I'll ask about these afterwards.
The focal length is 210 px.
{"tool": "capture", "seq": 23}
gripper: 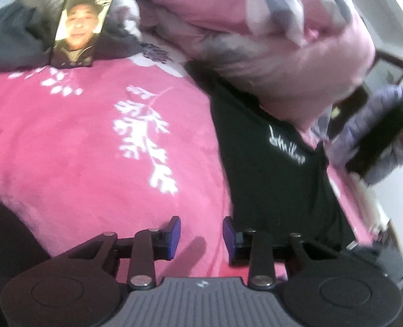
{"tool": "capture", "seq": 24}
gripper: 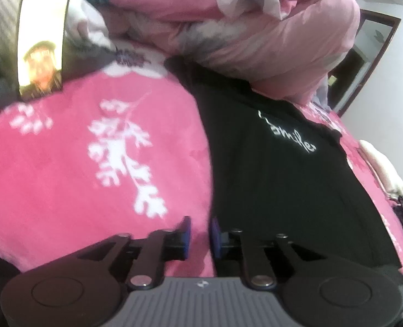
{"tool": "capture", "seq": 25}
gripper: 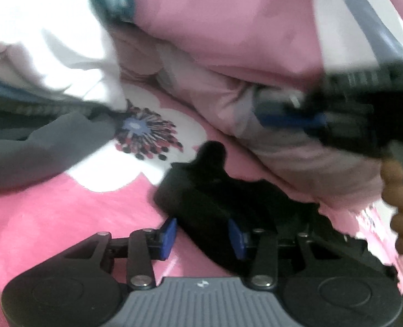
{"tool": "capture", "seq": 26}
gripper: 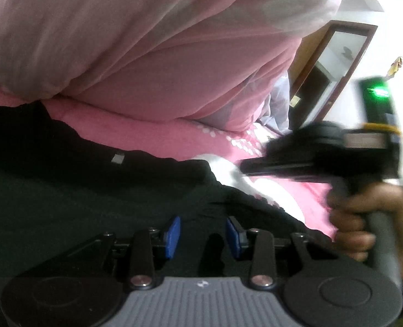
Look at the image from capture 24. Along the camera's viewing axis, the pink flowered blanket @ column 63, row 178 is 6 in out.
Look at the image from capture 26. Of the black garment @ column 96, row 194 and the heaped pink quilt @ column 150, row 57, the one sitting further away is the heaped pink quilt.
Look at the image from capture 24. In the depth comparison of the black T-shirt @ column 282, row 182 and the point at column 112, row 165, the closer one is the point at column 112, row 165.
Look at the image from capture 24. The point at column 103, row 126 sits 8 in from the camera.
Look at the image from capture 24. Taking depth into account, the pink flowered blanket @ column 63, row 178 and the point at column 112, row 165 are 2 in apart.
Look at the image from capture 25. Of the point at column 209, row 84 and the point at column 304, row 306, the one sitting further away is the point at column 209, row 84.
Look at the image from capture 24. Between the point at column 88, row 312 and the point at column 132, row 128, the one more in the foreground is the point at column 88, row 312.
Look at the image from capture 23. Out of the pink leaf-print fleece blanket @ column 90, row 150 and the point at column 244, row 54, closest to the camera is the pink leaf-print fleece blanket @ column 90, row 150.
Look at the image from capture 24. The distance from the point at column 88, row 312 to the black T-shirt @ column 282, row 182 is 11 in.
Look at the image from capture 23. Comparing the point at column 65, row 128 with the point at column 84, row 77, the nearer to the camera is the point at column 65, row 128.
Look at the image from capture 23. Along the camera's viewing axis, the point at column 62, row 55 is 8 in out.
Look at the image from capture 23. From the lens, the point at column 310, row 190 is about 16 in away.
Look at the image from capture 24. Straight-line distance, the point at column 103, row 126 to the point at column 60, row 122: 2 in.
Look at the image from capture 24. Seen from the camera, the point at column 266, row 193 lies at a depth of 10 in.
